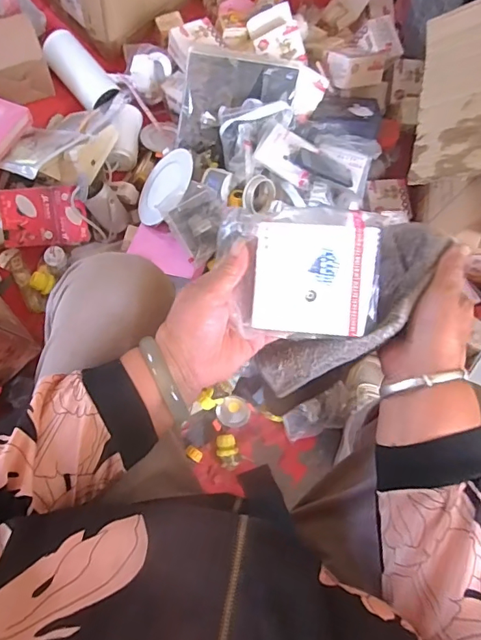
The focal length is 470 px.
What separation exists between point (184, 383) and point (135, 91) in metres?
0.778

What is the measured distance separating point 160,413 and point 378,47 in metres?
0.895

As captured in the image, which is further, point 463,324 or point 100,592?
point 463,324

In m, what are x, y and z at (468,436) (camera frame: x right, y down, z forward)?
(0.163, 0.087, 0.368)

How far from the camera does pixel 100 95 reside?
930mm

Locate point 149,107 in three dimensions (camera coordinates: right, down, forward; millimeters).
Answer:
(-191, -429, 951)

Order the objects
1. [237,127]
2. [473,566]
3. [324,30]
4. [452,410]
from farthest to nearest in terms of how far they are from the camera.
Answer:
[324,30] > [237,127] > [452,410] > [473,566]

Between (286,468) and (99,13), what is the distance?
91.7cm

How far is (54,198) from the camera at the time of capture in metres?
0.813

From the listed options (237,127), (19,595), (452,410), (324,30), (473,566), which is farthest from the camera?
(324,30)

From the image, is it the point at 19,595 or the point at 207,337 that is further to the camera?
the point at 207,337

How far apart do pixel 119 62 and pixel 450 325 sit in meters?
0.923

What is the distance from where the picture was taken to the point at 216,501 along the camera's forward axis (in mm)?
386

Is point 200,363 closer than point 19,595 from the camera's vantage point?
No

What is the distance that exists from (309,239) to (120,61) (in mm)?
849

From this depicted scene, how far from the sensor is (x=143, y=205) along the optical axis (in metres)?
0.856

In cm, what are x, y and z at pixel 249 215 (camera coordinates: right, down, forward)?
(0.5, -8.4, 38.7)

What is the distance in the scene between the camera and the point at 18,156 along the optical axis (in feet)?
2.671

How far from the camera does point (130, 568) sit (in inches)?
9.85

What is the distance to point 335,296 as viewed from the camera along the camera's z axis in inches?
15.26

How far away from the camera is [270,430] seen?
842 mm

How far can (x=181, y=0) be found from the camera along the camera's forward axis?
1.042 metres

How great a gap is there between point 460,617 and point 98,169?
80.6 cm
